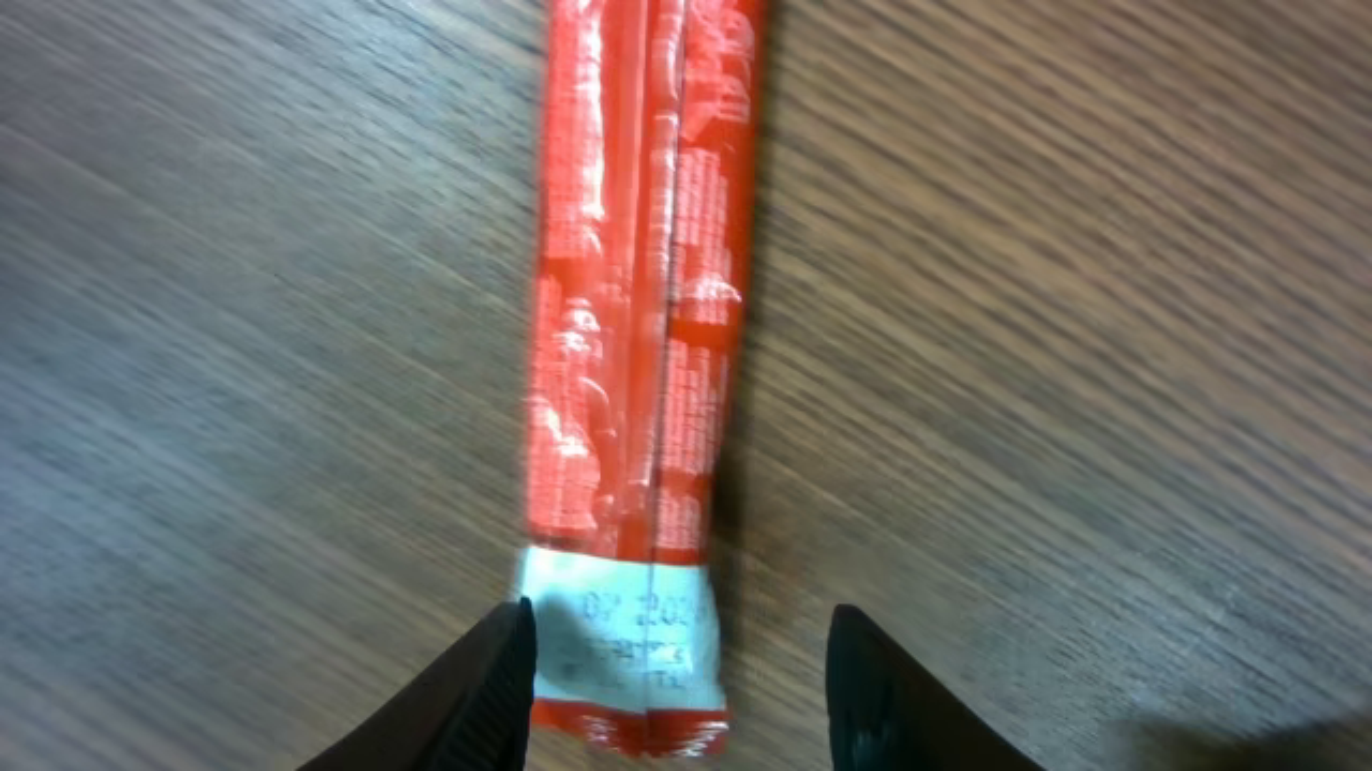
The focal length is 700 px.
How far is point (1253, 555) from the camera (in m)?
0.104
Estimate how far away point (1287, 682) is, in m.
0.105
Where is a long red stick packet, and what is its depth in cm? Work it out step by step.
Position in the image: (639, 322)
Edge pixels: (529, 370), (729, 380)
Span in the image = √((729 − 529)² + (380 − 370)²) = 200 px
Physical span ≈ 2.9 cm
Depth = focal length × physical span / span in the image = 700 × 2.9 / 200 = 10.2 cm
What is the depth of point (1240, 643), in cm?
10.5
